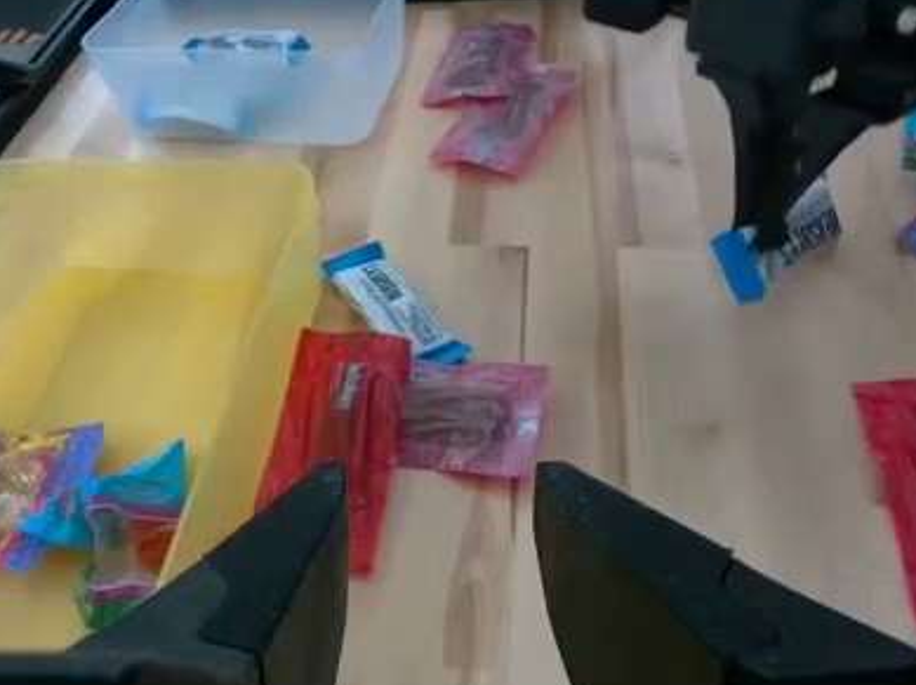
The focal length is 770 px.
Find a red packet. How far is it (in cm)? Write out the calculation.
Pixel: (337, 420)
Edge pixels: (276, 433), (391, 459)
Size in the image = √((391 − 276)² + (459 − 433)²) = 118 px
Actual size ≈ 5.2 cm
Distance from the camera = focal length × actual size / size in the image = 770 × 5.2 / 118 = 33.9 cm
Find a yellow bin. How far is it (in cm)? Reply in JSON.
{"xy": [97, 295], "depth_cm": 41.1}
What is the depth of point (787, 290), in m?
0.35
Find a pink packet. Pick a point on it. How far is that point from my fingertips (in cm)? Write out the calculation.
Where the fingertips would meet: pixel (445, 494), depth ≈ 11.0 cm
Pink packet: pixel (486, 62), depth ≈ 50.7 cm
Forward = object depth − fingertip depth = 50.7 − 11.0 = 39.7 cm
Right of the fingertips ≈ 6.5 cm
Down from the fingertips ≈ -21.8 cm
Total distance = √(forward² + right² + down²) = √(39.7² + 6.5² + (-21.8)²) = 45.8 cm
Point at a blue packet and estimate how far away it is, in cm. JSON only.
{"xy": [370, 281], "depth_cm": 37.8}
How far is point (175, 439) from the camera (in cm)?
34.3
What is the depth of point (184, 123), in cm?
49.4
